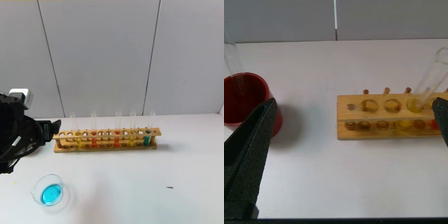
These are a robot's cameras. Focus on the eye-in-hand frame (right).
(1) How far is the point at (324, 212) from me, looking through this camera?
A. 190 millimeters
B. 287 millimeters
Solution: B
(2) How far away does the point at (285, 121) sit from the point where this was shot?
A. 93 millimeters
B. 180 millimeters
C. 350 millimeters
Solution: C
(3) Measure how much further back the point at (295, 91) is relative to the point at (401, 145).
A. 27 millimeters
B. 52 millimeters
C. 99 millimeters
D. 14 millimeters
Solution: B
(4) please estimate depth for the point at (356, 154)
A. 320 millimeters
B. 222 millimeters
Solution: A
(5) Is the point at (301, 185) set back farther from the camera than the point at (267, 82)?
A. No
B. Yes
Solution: A
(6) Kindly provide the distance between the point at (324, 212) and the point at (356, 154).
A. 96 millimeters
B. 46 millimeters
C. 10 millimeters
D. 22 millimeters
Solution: A
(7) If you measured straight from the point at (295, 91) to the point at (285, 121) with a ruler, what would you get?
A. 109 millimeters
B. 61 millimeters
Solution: B
